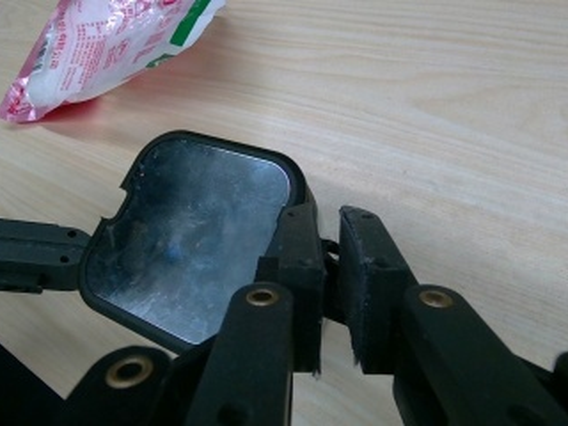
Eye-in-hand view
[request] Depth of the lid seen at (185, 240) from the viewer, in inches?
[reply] 5.3in.
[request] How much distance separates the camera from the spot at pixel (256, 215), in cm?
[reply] 11.4cm.
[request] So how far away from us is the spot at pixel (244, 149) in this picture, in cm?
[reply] 13.7cm.
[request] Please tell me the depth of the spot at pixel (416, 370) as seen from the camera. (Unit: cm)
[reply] 6.6cm.
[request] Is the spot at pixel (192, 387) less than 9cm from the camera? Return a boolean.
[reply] True
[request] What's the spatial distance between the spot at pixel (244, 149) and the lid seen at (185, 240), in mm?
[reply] 38mm.
